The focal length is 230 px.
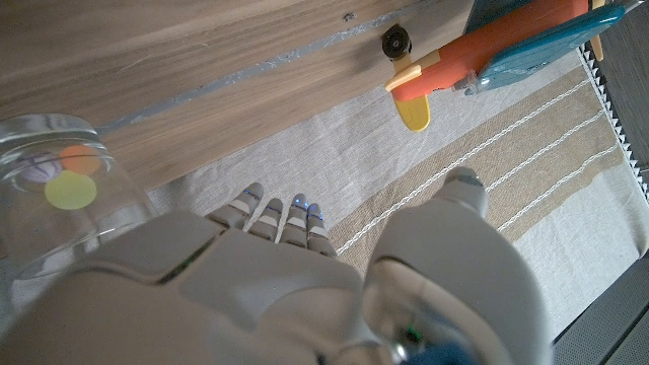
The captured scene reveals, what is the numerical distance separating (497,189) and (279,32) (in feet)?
2.269

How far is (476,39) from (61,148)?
1.537 ft

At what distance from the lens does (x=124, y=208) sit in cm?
18.9

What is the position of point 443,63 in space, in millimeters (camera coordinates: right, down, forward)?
(169, -172, 330)

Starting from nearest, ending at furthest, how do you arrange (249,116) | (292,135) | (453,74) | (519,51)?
(519,51)
(453,74)
(249,116)
(292,135)

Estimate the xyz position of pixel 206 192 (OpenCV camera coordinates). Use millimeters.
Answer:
(-258, 3, 477)

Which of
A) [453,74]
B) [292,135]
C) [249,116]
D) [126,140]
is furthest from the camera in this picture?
[292,135]

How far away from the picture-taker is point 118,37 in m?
0.157

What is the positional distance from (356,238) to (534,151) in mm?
619

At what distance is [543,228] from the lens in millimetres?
666

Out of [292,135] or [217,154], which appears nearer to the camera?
[217,154]

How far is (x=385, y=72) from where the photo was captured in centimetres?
53.0

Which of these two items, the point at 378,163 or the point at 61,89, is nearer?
the point at 61,89

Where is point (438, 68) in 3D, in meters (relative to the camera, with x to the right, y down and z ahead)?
(0.163, -0.167, 0.333)

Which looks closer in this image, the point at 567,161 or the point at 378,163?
the point at 378,163

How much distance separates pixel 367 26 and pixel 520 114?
2.170ft

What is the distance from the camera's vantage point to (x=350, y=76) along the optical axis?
0.441 metres

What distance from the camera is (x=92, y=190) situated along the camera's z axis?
0.601 ft

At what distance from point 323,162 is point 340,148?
5.4 cm

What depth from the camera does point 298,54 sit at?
0.284m

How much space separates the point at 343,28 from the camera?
28.4 cm

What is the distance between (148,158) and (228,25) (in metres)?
0.241

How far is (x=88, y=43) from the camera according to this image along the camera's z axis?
15.1 cm
